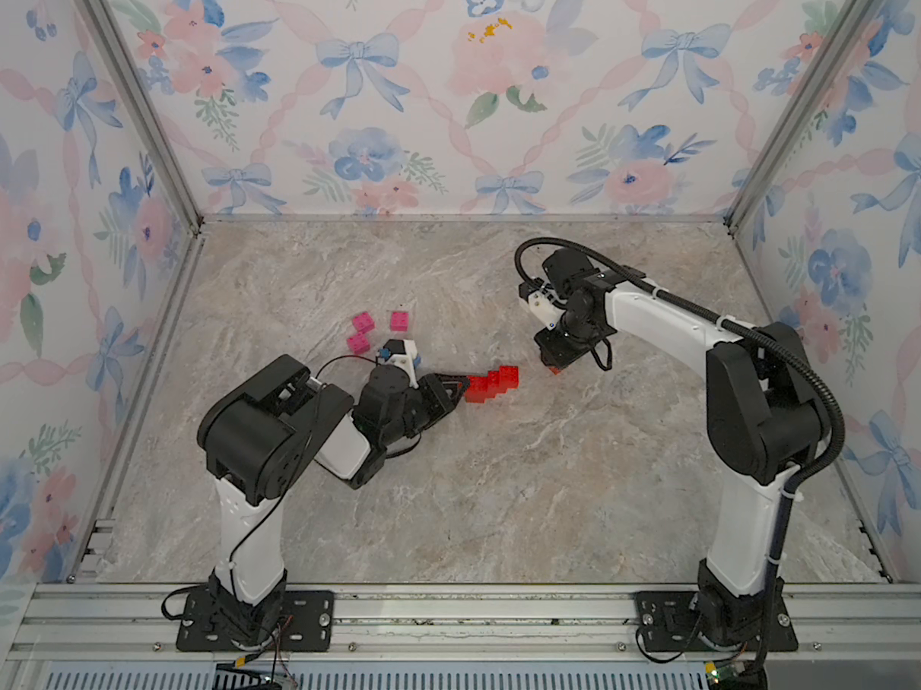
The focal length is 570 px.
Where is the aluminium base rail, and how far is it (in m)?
(396, 642), 0.747 m
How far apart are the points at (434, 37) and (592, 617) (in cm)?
91.1
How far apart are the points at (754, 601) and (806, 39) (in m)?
0.867
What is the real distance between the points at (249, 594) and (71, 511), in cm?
42.5
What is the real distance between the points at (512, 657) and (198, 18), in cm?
105.3
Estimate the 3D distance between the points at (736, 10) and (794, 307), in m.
0.553
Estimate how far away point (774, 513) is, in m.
0.580
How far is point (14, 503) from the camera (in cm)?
73.5
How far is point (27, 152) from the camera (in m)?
0.757
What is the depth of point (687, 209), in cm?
125.9
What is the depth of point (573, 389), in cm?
98.0
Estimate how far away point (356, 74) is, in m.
1.007
